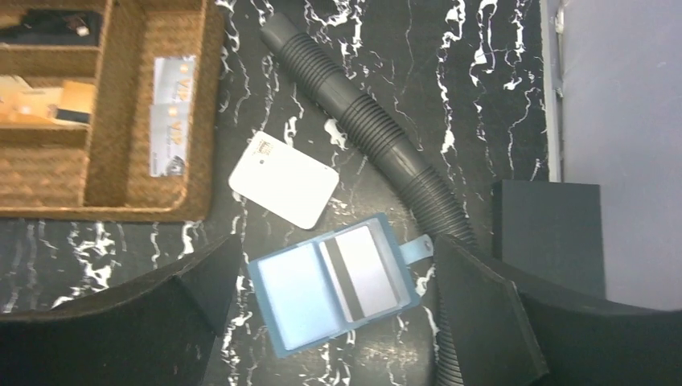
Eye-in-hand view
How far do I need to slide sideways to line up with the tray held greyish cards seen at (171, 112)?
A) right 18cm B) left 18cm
B
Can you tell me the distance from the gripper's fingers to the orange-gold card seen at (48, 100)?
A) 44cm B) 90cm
A
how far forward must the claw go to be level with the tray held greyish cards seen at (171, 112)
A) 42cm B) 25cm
B
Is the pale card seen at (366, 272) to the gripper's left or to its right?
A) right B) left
A
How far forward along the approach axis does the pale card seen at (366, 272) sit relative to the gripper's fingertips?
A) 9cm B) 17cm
A
